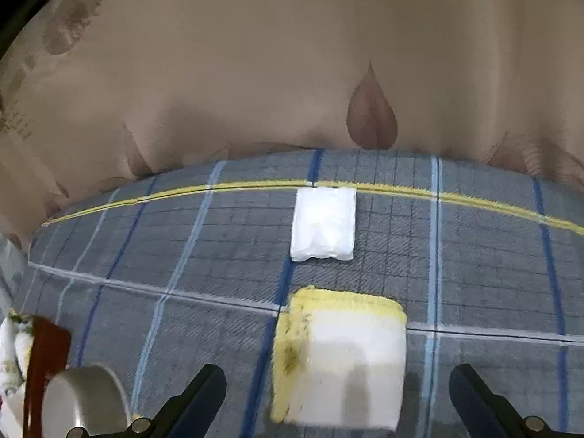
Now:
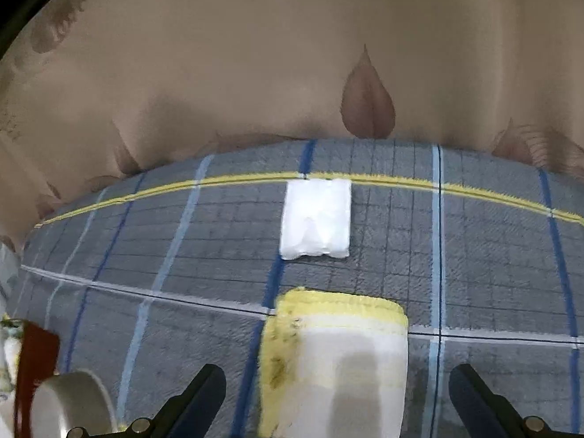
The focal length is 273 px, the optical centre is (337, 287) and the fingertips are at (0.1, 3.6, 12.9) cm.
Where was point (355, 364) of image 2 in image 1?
[359, 356]
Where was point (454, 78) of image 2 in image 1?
[452, 94]
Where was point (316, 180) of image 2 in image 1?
[323, 188]
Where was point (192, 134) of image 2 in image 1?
[203, 140]
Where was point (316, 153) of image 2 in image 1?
[323, 163]
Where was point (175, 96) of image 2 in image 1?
[186, 102]
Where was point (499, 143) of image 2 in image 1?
[495, 154]
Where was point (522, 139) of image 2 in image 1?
[517, 149]
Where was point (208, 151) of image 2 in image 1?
[219, 157]
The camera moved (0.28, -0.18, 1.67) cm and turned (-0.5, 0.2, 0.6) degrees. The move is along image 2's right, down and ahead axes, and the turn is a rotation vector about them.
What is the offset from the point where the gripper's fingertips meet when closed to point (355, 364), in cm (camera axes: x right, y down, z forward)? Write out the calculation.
Same point in image 1: (359, 356)
Lens distortion: too large to triangulate
Estimated depth ≈ 12.0 cm
Right of the camera = (x - centre x) * depth / focal length = (355 - 337) * 12.0 / 273 = 0.8 cm
Down from the camera = (y - centre y) * depth / focal length = (364 - 287) * 12.0 / 273 = 3.4 cm
From the fingertips = (right, down, depth) - fingertips = (0.8, 3.4, 12.0) - (0.1, 3.6, 12.9) = (0.7, -0.2, -0.9) cm
Between the fingers? yes
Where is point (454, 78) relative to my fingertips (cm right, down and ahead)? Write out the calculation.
Same point in image 1: (452, 94)
Lens distortion: too large to triangulate
Estimated depth ≈ 14.1 cm
Right of the camera ≈ 8.5 cm
Down from the camera ≈ -15.2 cm
From the fingertips = (right, down, depth) - fingertips = (8.5, -15.2, 14.1) - (0.1, 3.6, 12.9) = (8.4, -18.8, 1.2) cm
Between the fingers? no
